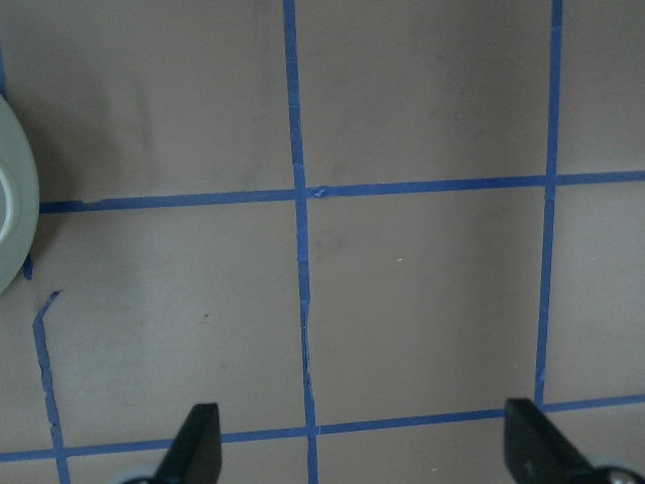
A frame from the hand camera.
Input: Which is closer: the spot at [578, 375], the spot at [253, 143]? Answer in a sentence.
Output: When the spot at [578, 375] and the spot at [253, 143] are compared by distance to the camera, the closer is the spot at [253, 143].
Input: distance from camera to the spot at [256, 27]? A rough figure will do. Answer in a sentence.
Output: The camera is separated from the spot at [256, 27] by 392 mm.
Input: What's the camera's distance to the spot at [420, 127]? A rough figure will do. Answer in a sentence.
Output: The estimated depth of the spot at [420, 127] from the camera is 421 mm.
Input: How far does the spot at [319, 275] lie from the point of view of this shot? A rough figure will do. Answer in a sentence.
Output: The range from the camera to the spot at [319, 275] is 441 mm.
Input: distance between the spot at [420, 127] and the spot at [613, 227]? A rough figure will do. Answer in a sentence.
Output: The vector from the spot at [420, 127] to the spot at [613, 227] has a length of 218 mm.
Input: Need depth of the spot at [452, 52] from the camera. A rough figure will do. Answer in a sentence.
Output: The camera depth at the spot at [452, 52] is 410 mm.
